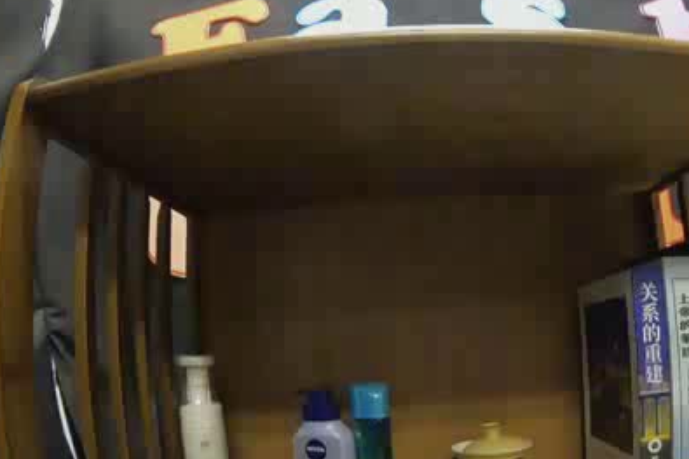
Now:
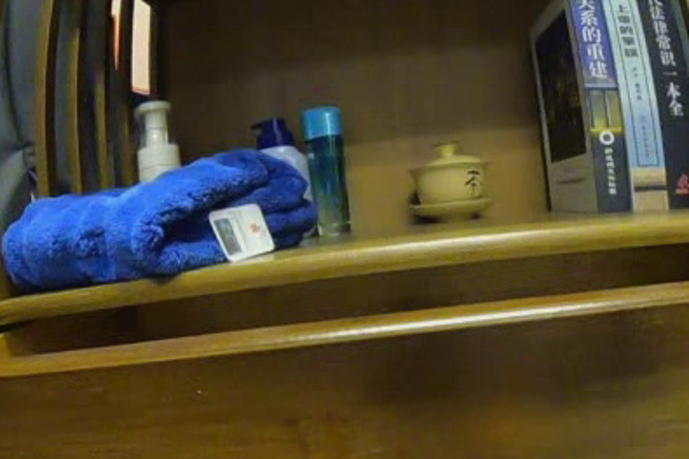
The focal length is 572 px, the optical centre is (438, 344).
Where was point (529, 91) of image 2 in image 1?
[573, 354]
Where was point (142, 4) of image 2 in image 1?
[179, 216]
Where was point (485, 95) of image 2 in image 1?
[528, 346]
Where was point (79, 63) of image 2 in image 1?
[118, 320]
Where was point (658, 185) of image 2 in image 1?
out of view
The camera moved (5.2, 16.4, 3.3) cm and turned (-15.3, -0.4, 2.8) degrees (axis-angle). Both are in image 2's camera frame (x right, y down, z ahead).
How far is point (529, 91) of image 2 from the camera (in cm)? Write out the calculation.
Same point in image 1: (573, 354)
Lens distortion: too large to triangulate
Depth ~ 60.6 cm
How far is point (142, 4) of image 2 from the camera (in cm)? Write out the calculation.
Same point in image 1: (179, 216)
Lens distortion: too large to triangulate
Depth ~ 49.6 cm
